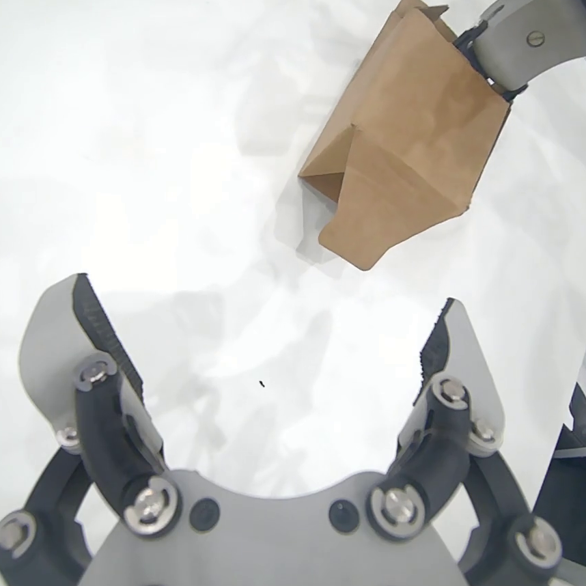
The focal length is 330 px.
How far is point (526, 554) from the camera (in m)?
0.057
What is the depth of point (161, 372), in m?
0.182
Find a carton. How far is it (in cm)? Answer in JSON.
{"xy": [406, 144], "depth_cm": 16.3}
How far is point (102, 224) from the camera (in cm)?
18.2
